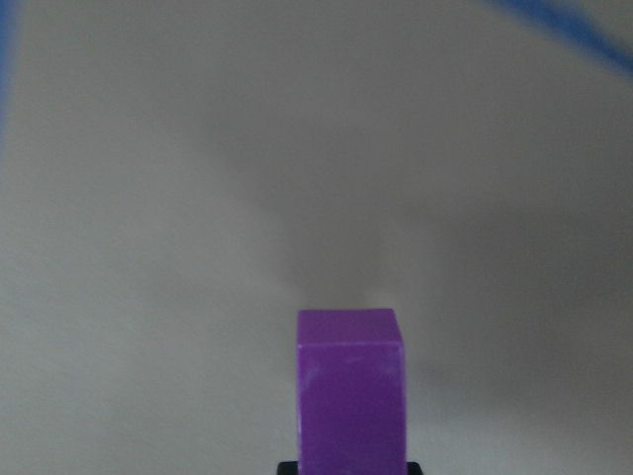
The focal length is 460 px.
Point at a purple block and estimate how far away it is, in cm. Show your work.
Position in the image: (350, 350)
Edges: (298, 393), (405, 391)
Size in pixels = √((405 − 298)² + (393 − 391)²) = 107 px
Real size ≈ 2.9 cm
Distance = focal length × real size / size in pixels = 460 × 2.9 / 107 = 12.5 cm
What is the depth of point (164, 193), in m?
0.199
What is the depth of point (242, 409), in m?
0.222
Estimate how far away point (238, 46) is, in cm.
18.1
